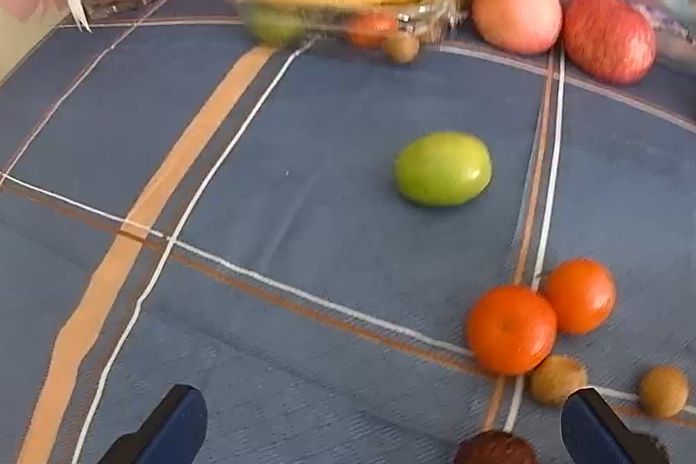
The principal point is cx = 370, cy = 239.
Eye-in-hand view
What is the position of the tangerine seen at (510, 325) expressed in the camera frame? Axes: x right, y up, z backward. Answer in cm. (5.5, -2.7, -17.2)
